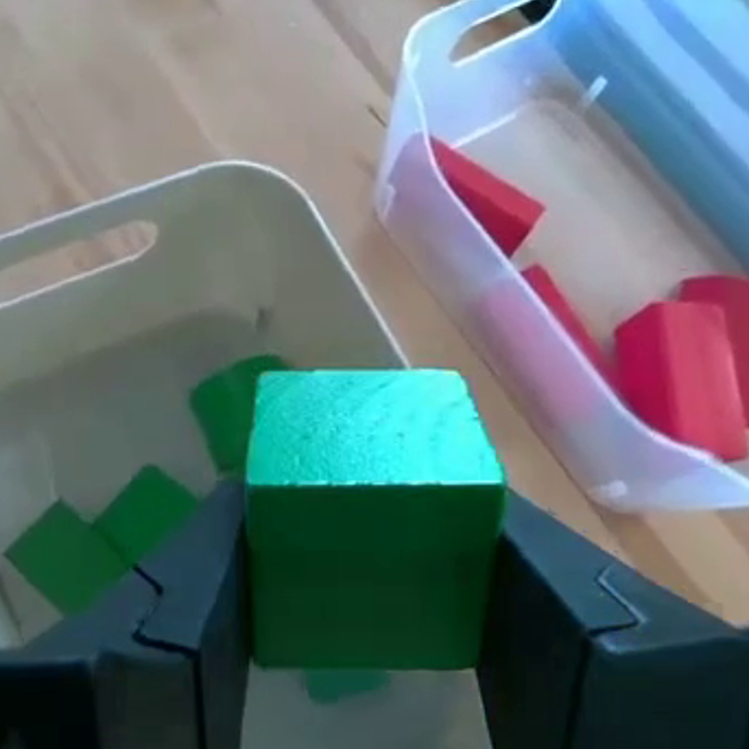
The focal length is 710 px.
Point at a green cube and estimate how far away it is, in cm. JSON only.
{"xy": [378, 481], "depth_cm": 8.2}
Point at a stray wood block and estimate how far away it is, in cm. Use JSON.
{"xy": [678, 385], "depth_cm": 26.5}
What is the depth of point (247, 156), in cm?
31.2
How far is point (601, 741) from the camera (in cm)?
6.1
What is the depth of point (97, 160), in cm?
30.0
